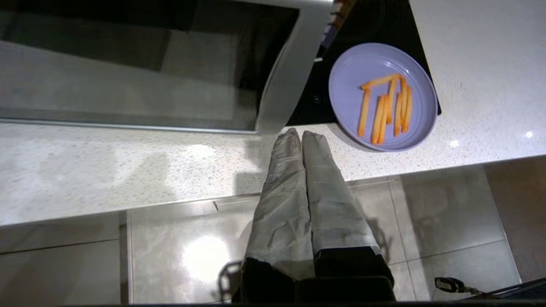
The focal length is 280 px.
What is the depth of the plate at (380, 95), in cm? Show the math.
Real size ≈ 19.7 cm
Edge pixels: (340, 55), (424, 139)
Size in the image = sqrt((424 - 340)^2 + (139 - 55)^2) = 119 px
Depth = focal length * real size / size in the image = 280 * 19.7 / 119 = 46.4 cm
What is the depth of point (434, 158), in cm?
47.9
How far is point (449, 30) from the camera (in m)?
0.568
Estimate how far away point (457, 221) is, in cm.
135.5
